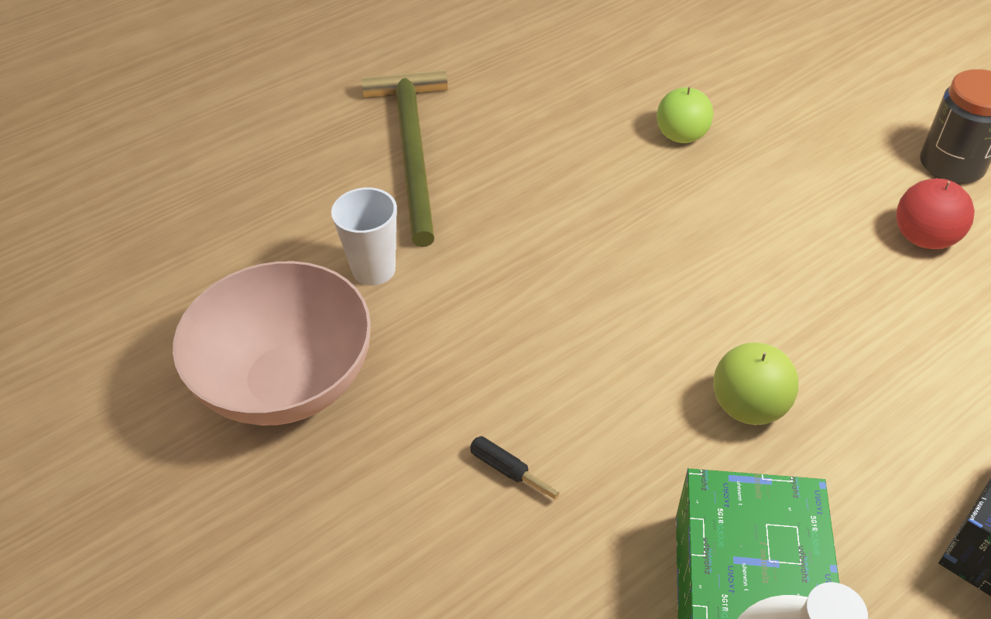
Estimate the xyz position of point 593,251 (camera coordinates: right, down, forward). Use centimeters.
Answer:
(10.9, -6.4, 109.6)

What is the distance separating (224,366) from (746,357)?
1.669 feet

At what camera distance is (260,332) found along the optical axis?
1.013 meters

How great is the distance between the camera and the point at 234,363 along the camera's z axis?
0.991 meters

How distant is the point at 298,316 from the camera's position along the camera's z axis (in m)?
1.018

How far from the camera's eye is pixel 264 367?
99.3 cm

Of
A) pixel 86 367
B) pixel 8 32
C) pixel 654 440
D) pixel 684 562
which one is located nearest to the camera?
pixel 684 562

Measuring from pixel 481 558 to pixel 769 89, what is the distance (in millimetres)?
757

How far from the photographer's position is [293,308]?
3.338 ft

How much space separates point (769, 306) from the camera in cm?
103.8

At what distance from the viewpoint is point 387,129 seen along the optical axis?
1.243 meters

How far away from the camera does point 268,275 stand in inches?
39.45

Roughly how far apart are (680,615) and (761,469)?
0.584 ft

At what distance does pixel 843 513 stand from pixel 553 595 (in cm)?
27.2

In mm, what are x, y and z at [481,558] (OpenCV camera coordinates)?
(-12, 217, 856)

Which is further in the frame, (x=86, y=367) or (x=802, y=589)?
(x=86, y=367)

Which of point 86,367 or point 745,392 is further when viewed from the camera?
point 86,367
